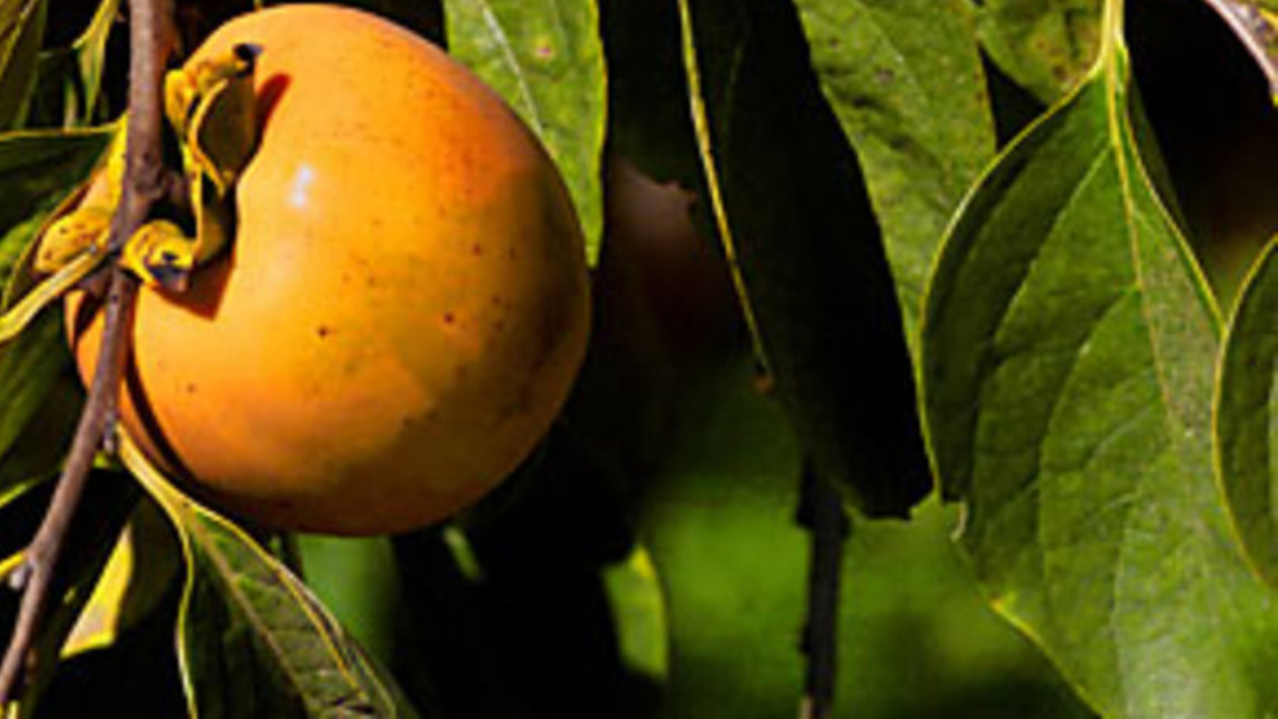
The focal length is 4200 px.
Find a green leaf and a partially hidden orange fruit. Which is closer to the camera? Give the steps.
Green leaf: pixel (787, 188), depth: about 60.7 cm
Partially hidden orange fruit: pixel (362, 292), depth: about 54.8 cm
Depths: 54.8 < 60.7
Closer to the camera: partially hidden orange fruit
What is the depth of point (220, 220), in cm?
55.0
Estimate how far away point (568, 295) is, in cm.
57.5
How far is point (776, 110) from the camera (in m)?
0.61
